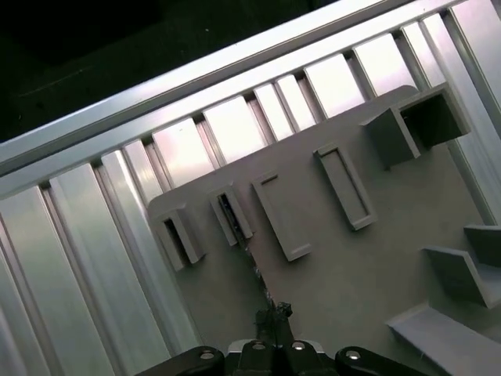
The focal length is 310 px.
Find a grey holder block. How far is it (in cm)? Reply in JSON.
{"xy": [334, 160], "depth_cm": 20.4}
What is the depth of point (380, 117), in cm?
19.1
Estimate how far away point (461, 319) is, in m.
0.210
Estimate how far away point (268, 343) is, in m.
0.121
